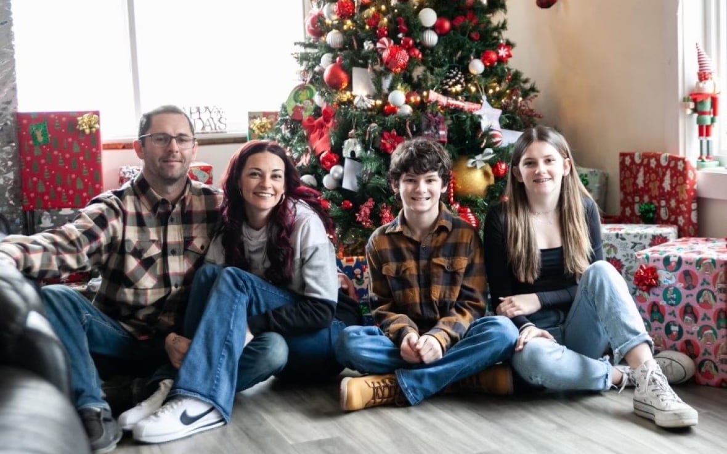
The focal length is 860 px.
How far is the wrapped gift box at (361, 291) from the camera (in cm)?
329.5
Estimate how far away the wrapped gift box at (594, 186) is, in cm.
380.5
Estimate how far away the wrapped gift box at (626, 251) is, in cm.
312.7
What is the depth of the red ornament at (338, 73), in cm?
374.2
